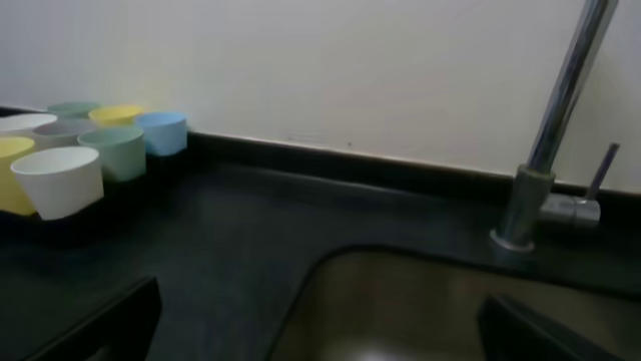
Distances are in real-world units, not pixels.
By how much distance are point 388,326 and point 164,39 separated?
1.720ft

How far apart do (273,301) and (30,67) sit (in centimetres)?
68.7

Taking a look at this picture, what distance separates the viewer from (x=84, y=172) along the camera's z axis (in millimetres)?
355

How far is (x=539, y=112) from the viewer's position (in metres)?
0.424

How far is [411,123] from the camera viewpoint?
474 millimetres

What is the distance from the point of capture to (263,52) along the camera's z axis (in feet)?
1.594

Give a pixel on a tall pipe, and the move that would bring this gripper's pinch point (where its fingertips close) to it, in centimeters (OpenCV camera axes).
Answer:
(553, 119), offset (24.3, -10.1, 24.1)

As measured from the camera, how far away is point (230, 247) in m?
0.376

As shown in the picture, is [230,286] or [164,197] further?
[164,197]

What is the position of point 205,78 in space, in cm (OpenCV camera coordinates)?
(-18.3, -17.0, 53.0)

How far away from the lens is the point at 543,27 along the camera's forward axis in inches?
15.19

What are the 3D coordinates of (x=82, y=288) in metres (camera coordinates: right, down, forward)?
(-0.227, 0.101, 0.313)

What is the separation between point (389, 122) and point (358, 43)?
0.119 m

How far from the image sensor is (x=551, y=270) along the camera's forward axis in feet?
1.180

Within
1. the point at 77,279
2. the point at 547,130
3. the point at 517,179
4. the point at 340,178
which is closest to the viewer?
the point at 77,279

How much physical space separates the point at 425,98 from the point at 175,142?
0.379 meters

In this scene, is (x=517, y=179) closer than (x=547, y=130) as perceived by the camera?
No

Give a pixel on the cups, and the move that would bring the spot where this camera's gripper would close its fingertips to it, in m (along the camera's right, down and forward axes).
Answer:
(69,150), offset (-0.292, -0.073, 0.284)

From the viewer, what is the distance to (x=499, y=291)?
0.341 meters
